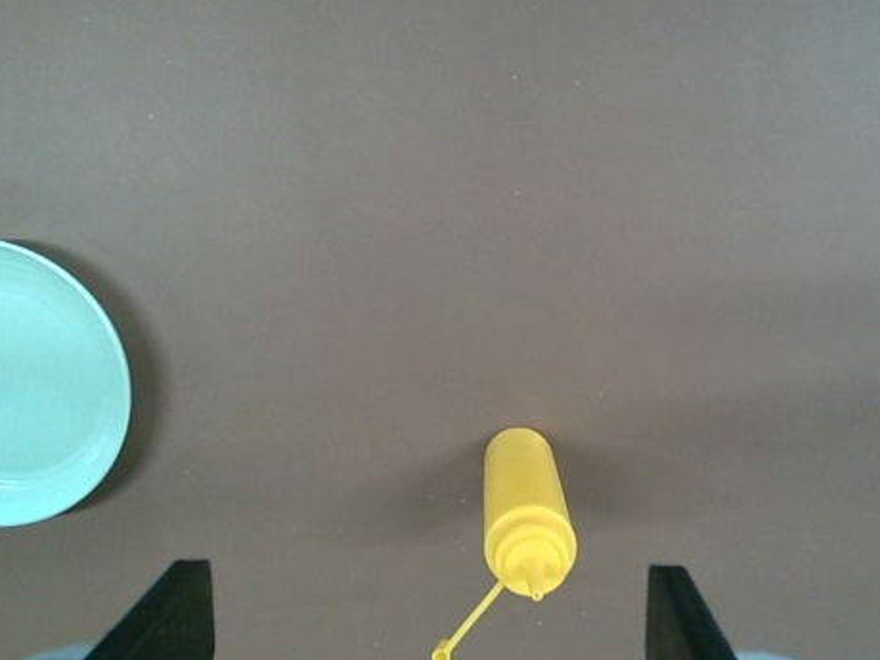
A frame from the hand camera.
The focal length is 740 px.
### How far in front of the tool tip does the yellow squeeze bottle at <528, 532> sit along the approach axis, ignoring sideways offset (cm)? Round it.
about 20 centimetres

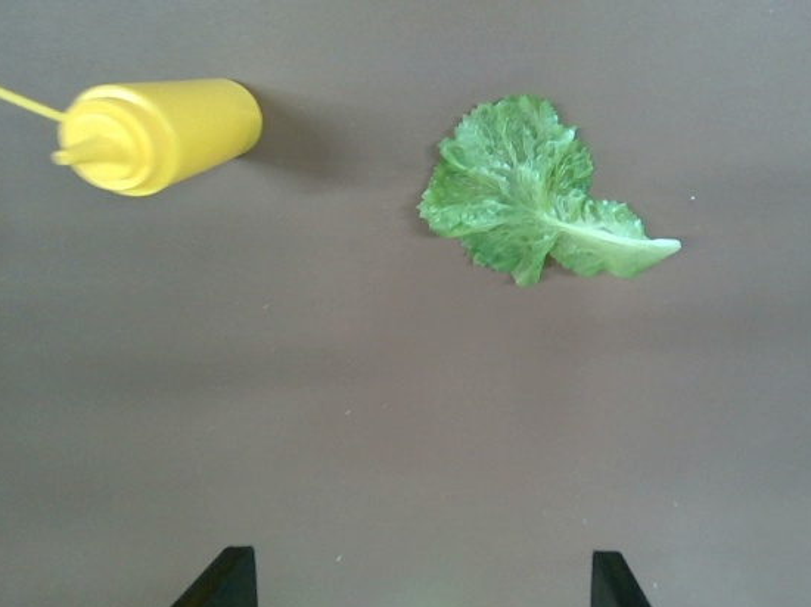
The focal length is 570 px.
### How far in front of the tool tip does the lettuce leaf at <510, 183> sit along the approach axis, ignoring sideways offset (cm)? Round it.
about 24 centimetres

